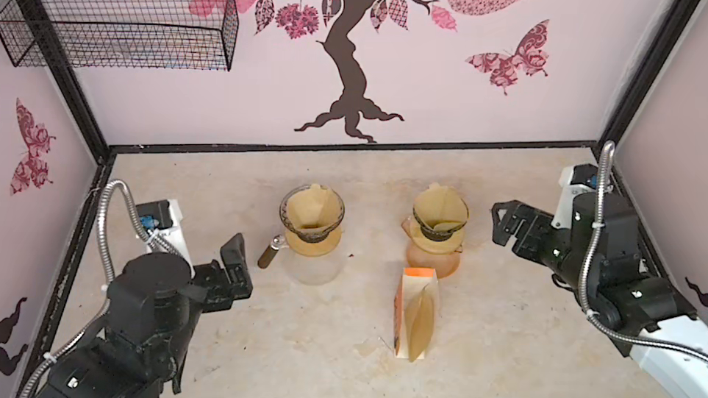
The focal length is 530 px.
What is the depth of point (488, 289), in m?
0.995
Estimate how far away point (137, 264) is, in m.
0.492
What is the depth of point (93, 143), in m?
1.202
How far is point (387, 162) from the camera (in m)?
1.218
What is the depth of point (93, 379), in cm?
46.0
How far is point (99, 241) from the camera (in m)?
0.442
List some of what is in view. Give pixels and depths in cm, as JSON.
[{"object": "wooden dripper ring holder", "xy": [315, 249], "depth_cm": 91.6}, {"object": "grey glass dripper", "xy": [312, 233], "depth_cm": 87.6}, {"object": "green glass dripper", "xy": [445, 229], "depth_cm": 95.2}, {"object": "beige paper coffee filter", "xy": [316, 204], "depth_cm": 92.9}, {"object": "clear glass carafe brown handle", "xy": [309, 270], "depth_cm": 102.5}]
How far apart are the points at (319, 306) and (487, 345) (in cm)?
30.4
